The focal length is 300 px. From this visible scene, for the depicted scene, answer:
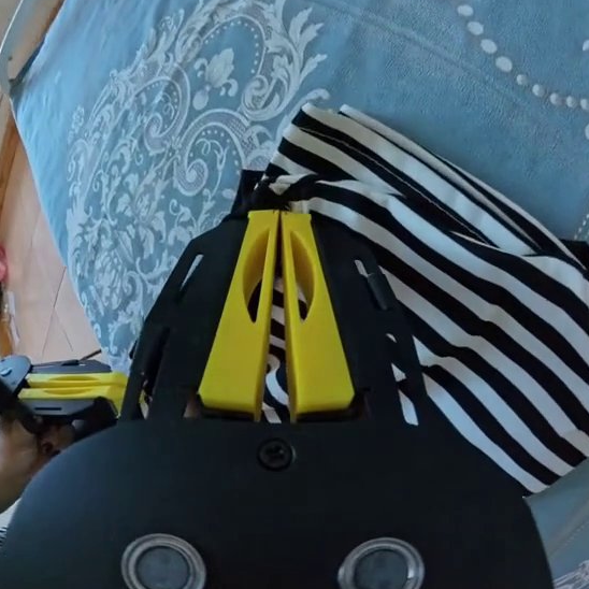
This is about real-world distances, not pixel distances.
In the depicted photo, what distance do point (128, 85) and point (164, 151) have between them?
14.8 centimetres

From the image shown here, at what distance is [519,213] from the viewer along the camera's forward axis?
15.9 centimetres

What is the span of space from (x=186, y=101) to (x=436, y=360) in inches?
13.23

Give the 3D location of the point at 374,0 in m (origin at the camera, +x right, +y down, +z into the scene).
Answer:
(0.073, -0.236, 0.166)

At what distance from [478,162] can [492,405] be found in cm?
16.5

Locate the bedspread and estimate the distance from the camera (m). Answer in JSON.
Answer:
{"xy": [424, 1], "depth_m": 0.150}

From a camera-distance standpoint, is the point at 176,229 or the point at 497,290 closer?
the point at 497,290

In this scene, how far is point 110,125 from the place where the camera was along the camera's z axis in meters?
0.329

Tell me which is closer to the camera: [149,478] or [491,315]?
[149,478]

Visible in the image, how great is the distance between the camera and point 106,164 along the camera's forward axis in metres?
0.339

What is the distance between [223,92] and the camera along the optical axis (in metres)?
0.244

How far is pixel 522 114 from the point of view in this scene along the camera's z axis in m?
0.148

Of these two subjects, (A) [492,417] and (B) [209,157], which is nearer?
(A) [492,417]

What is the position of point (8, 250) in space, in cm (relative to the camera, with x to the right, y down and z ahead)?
(-381.9, -33.0, 289.9)

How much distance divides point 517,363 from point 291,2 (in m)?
0.353

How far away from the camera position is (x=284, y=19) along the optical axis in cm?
20.1

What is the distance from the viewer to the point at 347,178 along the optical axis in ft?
0.650

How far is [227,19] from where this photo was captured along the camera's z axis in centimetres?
22.5
